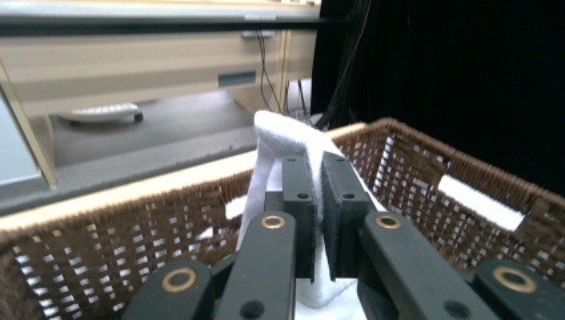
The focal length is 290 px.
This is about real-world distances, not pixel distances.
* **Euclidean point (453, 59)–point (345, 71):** 48 cm
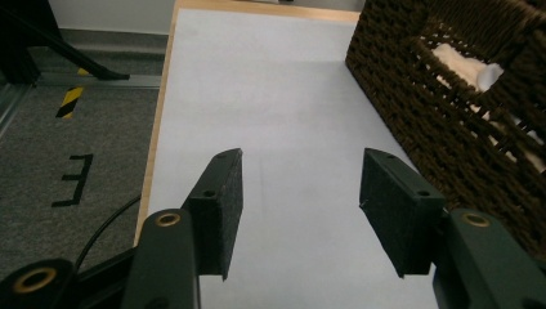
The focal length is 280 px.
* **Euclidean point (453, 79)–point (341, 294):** 16 cm
